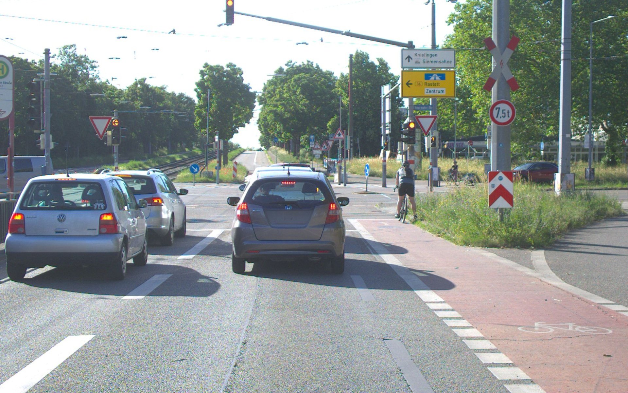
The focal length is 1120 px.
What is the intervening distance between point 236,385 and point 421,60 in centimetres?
3302

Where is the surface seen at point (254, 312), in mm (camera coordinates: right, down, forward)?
(-619, 1281, 12005)

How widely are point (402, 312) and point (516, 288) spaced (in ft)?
9.88

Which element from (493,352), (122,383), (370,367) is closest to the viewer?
(122,383)

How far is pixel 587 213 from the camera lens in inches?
1155

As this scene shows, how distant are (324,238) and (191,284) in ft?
7.37

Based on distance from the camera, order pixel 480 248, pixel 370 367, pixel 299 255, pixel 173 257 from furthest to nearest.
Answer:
1. pixel 480 248
2. pixel 173 257
3. pixel 299 255
4. pixel 370 367

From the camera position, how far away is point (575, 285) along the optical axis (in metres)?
15.5

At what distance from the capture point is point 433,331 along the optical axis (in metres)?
10.7

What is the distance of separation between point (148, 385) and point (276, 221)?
26.7ft

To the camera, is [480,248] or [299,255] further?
[480,248]

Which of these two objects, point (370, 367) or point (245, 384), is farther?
point (370, 367)

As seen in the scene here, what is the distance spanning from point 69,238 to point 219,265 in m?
3.33

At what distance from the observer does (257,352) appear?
946 cm

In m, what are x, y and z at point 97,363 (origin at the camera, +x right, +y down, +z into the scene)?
(-1.68, 1.33, 8.79)

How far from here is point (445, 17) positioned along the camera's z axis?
7391 cm

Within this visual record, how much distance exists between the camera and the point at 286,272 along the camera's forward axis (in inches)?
657

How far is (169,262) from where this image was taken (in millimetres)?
18267

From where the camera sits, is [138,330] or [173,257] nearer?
[138,330]

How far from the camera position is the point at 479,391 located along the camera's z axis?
7.92 m

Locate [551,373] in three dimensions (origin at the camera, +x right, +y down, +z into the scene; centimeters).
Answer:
(185, 138, 863)

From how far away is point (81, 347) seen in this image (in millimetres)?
9564

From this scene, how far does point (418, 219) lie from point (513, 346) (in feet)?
73.3
